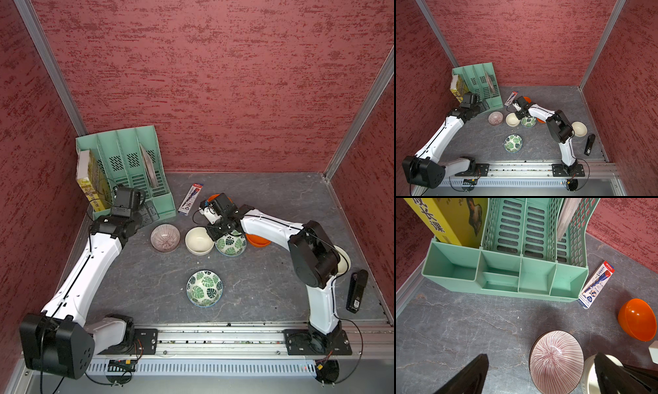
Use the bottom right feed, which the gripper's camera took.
(1) gripper aperture needed for the glossy orange bowl at pixel column 636, row 319? Report lengths in meters. Digits only.
Solution: 0.119
(2) what is distance of the glossy orange bowl at pixel column 636, row 319 to the camera
Report lengths in meters. Digits only.
Solution: 0.354
